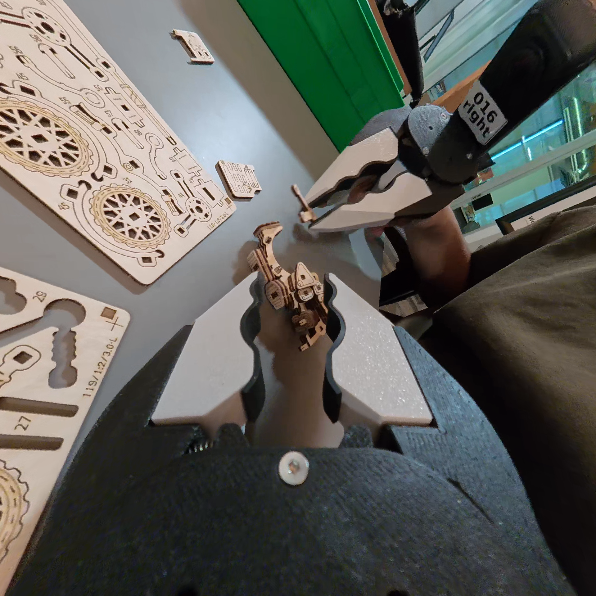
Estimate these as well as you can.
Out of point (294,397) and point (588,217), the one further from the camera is point (588,217).
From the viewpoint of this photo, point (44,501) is 7.5 centimetres away.
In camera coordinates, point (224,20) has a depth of 24.8 centimetres.
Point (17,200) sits 9.4 centimetres from the camera.
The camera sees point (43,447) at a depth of 7.9 centimetres.
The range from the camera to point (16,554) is 6.9 centimetres.
